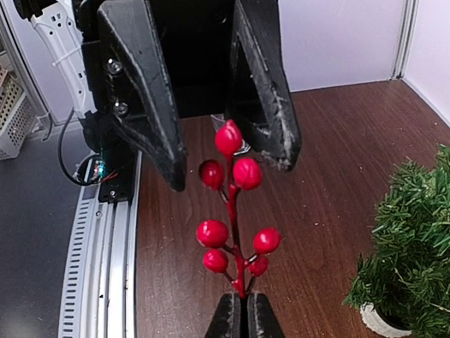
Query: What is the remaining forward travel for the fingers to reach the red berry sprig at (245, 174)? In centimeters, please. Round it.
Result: 2 cm
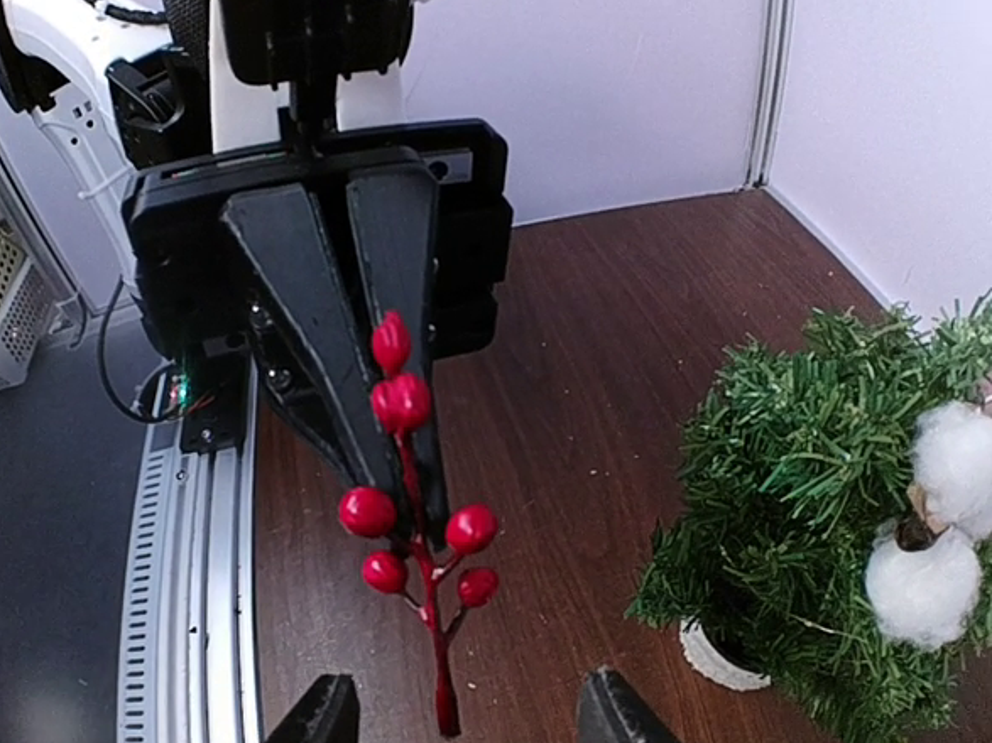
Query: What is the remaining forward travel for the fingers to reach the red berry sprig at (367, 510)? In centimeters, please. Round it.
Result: 1 cm
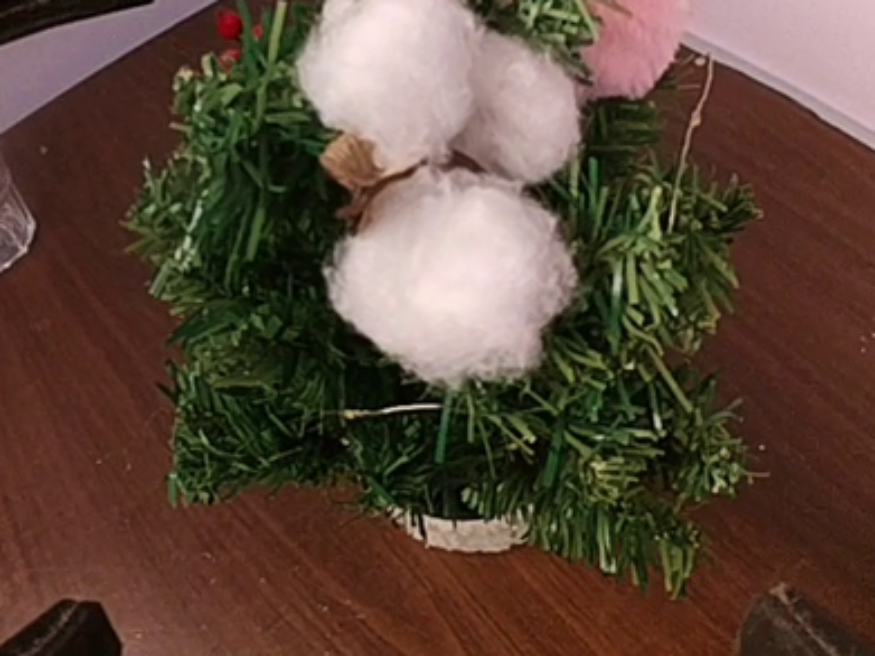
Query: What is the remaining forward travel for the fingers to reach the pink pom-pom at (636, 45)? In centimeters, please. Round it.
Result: 13 cm
